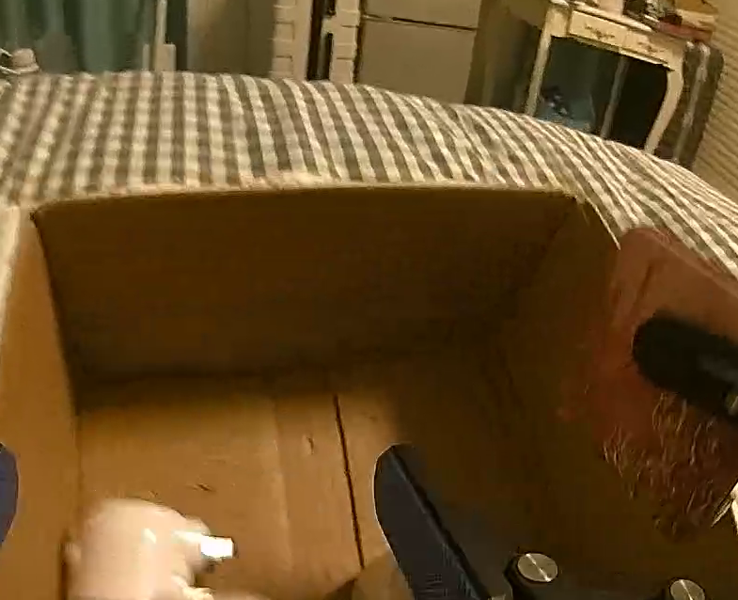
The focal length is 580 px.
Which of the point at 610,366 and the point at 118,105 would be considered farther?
the point at 118,105

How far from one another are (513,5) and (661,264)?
6.734ft

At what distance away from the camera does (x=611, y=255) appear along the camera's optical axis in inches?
8.58

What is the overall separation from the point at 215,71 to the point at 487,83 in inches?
40.89

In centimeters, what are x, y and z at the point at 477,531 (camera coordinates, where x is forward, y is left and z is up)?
(8.6, -1.9, -3.6)

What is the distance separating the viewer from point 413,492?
0.310ft

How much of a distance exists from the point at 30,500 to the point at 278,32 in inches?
64.68

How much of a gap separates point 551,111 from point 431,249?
1.993 m

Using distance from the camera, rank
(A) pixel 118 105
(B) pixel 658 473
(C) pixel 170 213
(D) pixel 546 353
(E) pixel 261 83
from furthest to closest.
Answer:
(E) pixel 261 83, (A) pixel 118 105, (D) pixel 546 353, (C) pixel 170 213, (B) pixel 658 473

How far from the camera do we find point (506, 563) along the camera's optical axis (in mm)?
79

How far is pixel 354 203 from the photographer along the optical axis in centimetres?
20.3

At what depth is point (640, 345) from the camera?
0.145 m

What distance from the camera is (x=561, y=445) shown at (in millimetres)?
242

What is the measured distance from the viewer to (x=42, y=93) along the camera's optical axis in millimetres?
404

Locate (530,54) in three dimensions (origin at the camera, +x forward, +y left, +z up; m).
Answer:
(1.938, -0.642, 0.868)

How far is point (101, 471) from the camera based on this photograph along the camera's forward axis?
0.214 metres

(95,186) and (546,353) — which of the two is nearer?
(546,353)

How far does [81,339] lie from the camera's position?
0.694ft

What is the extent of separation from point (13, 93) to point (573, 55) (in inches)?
88.62

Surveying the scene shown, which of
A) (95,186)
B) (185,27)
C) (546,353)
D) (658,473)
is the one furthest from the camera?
(185,27)

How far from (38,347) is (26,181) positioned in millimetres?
221

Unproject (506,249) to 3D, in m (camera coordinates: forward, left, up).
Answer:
(0.247, -0.060, 0.021)

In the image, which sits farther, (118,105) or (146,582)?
(118,105)
